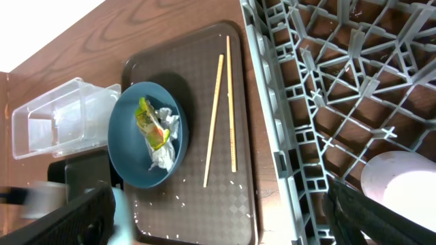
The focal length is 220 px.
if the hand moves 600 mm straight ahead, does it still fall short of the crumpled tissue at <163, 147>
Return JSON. {"value": false}
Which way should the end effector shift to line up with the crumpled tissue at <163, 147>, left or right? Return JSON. {"value": "left"}
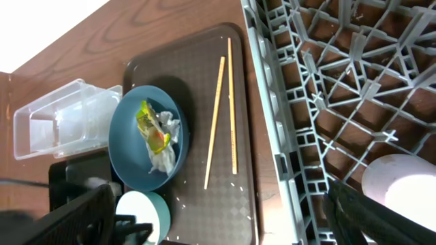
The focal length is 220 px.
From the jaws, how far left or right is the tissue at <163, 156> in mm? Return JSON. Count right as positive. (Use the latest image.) {"right_mm": -98}
